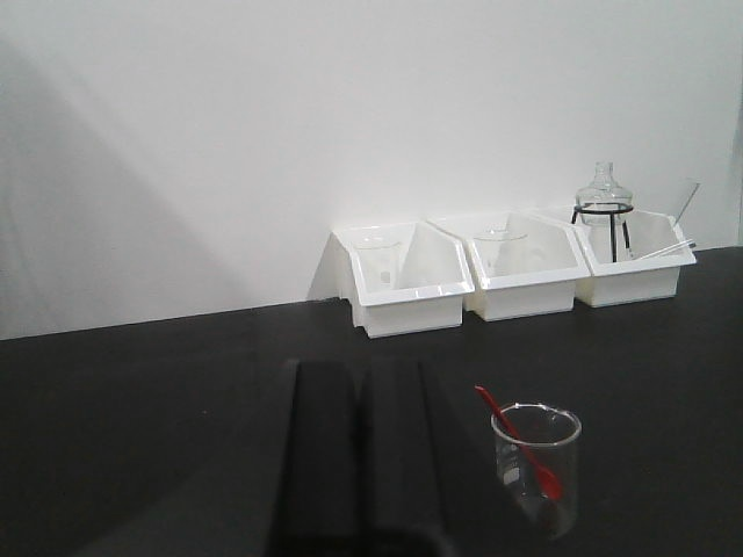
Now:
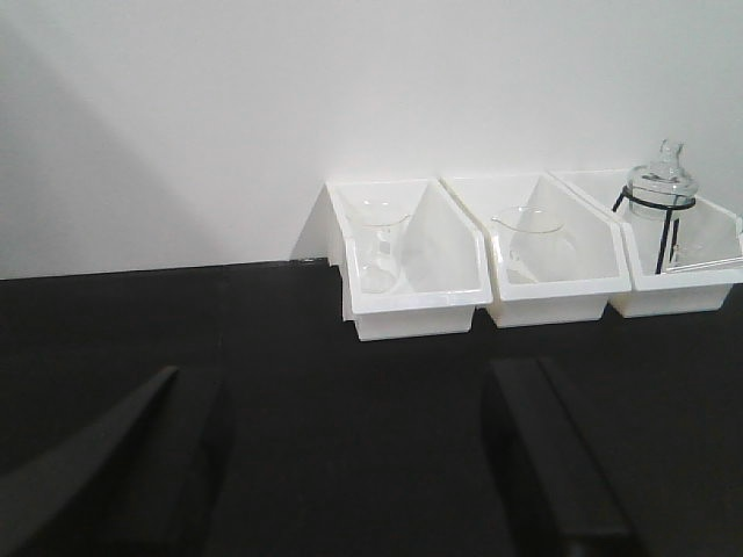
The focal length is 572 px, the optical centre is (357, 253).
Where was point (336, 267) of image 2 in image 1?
[345, 300]
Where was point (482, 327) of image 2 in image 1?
[472, 322]
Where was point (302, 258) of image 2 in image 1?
[317, 298]
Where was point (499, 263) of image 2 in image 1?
[477, 261]
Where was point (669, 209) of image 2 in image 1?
[611, 213]
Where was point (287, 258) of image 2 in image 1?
[304, 299]
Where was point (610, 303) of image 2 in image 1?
[577, 297]
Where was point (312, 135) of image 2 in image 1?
[318, 191]
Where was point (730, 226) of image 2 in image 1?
[665, 223]
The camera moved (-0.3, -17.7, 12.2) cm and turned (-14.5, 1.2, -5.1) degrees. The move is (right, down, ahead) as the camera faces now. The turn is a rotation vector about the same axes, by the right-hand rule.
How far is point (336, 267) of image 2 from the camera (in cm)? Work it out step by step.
Match in image 1: (345, 300)
Lens distortion: small
With the camera's turn undone = (345, 300) rotated by (14.5, -1.2, 5.1) degrees = (335, 153)
Disparity in y = 153 - 267 = -114 px
Pixels from centre = 153 - 253 = -100 px
Depth = (focal length * move down - pixels from centre * move ahead) / disparity = (572 * (-17.7) - (-100) * 12.2) / (-114) = (-10124.4 - (-1220)) / (-114) = -8904.4 / (-114) = 78.1 cm
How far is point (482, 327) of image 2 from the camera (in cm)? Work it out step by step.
Match in image 1: (472, 322)
Lens distortion: small
With the camera's turn undone = (472, 322) rotated by (14.5, -1.2, 5.1) degrees = (459, 186)
Disparity in y = 186 - 327 = -141 px
Pixels from centre = 186 - 253 = -67 px
Depth = (focal length * move down - pixels from centre * move ahead) / disparity = (572 * (-17.7) - (-67) * 12.2) / (-141) = (-10124.4 - (-817.4)) / (-141) = -9307 / (-141) = 66.0 cm
